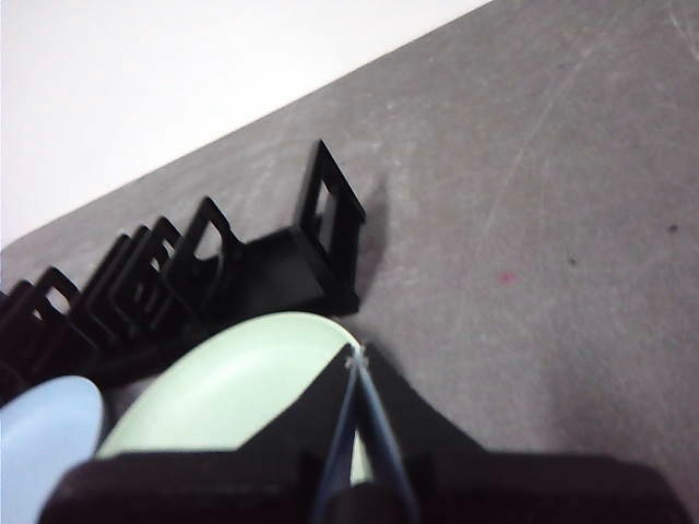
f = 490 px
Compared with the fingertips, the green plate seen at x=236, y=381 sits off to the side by 3.2 inches left.
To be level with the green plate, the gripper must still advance 6.5 inches.
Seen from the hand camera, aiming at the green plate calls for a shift down.
